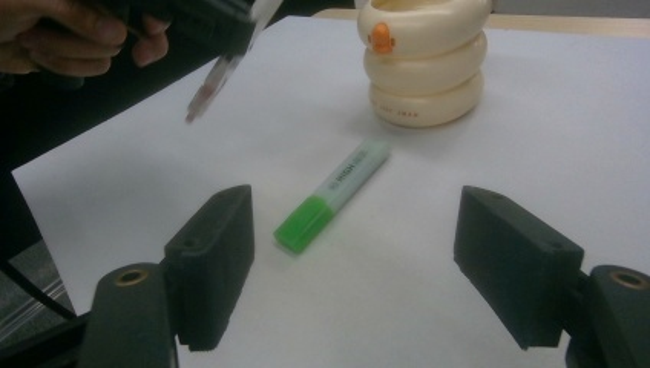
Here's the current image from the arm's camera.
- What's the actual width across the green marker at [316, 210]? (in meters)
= 0.022
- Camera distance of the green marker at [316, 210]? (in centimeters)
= 23.5
